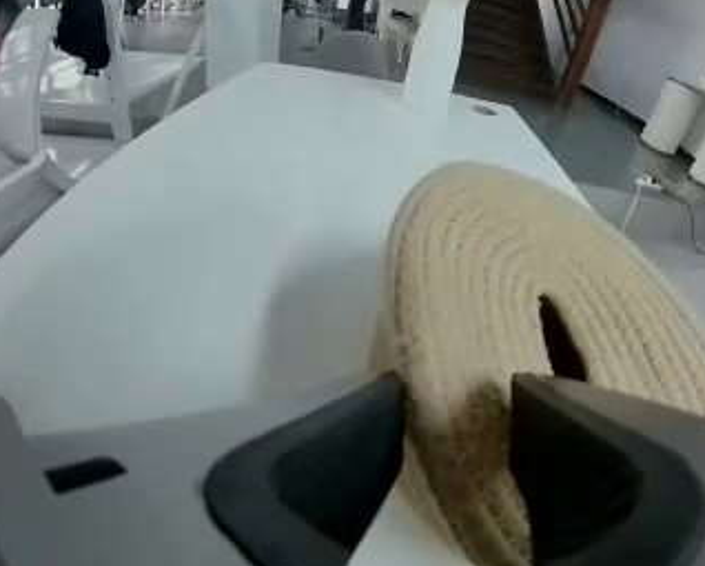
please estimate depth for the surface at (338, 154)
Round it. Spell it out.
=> thirty-nine centimetres
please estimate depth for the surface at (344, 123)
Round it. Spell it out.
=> forty-six centimetres
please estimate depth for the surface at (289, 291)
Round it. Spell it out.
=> twenty-four centimetres
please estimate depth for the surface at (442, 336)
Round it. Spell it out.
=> eleven centimetres
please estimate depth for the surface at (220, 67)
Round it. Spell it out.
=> one hundred eight centimetres
